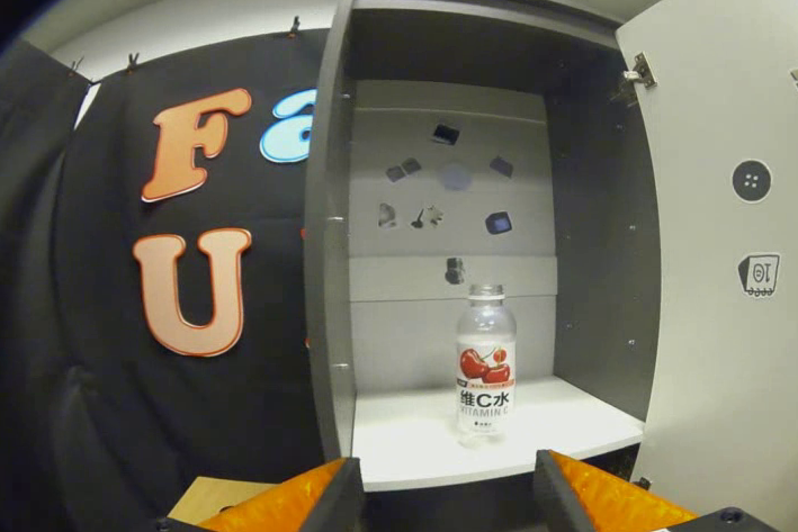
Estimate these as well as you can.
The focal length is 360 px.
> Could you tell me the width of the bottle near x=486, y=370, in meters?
0.064
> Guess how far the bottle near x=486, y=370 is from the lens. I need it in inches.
14.5
